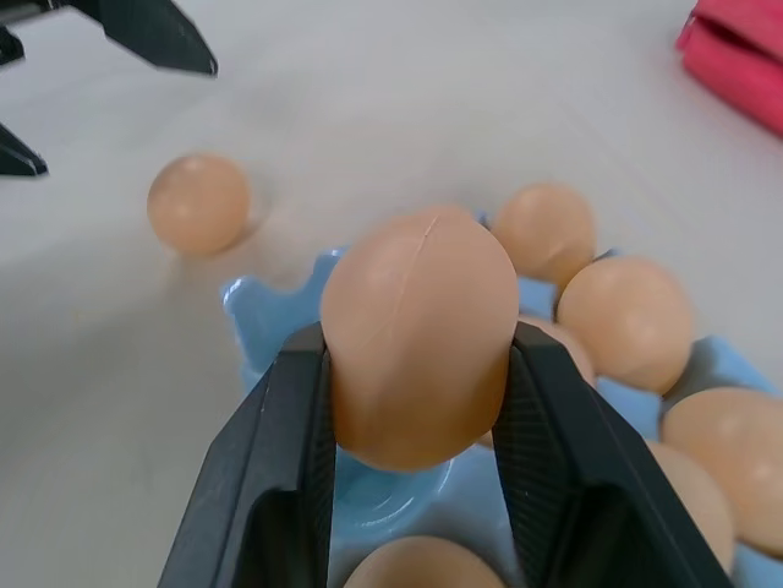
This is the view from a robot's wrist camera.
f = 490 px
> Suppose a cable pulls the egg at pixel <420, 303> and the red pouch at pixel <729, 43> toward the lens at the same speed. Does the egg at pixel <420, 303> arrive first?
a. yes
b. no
a.
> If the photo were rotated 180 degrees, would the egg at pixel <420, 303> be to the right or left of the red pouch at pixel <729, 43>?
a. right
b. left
a.
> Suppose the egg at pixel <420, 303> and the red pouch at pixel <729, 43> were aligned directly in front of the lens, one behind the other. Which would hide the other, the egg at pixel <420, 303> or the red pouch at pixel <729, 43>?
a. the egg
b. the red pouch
a.
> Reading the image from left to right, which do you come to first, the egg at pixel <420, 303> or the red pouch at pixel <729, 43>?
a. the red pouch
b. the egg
b.
